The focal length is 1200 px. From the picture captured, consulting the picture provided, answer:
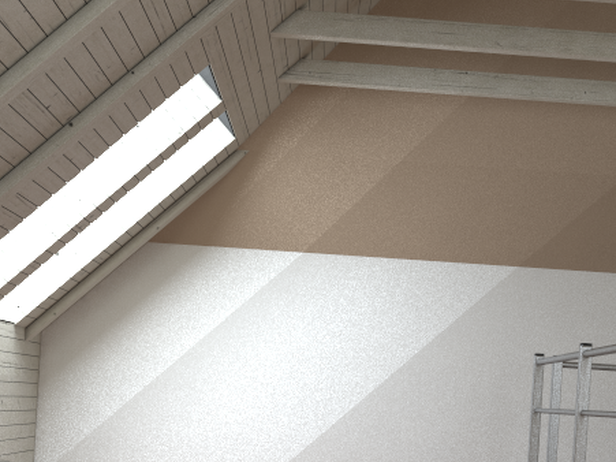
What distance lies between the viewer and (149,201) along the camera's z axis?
521cm

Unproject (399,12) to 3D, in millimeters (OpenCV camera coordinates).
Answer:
(380, -881, 5102)

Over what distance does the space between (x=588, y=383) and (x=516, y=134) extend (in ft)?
6.98

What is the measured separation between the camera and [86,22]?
3029 mm

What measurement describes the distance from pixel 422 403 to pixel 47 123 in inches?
104

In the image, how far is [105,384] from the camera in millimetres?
5592

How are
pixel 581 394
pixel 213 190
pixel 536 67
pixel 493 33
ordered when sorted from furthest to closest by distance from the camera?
1. pixel 213 190
2. pixel 536 67
3. pixel 493 33
4. pixel 581 394

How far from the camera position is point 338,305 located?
18.5 feet

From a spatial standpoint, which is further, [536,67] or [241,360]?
[241,360]

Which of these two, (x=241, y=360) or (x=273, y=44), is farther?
(x=241, y=360)

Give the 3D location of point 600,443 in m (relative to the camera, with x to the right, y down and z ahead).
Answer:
(1.37, 0.99, 5.51)

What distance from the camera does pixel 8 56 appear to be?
296 cm

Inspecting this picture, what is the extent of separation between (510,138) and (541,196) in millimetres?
320

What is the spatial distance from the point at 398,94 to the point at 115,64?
1988 mm

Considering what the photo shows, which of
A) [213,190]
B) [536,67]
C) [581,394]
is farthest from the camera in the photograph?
[213,190]

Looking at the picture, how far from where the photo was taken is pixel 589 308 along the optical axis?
5.60 metres

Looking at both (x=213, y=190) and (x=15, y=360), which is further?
(x=213, y=190)

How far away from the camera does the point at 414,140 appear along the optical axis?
17.6 ft

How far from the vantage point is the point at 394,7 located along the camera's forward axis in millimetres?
5093

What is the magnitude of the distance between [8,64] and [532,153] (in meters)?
2.91

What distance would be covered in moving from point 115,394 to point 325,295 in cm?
108

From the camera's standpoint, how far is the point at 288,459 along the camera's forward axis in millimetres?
5527

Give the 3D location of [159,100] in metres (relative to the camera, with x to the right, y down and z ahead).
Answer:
(-0.48, -0.42, 4.06)
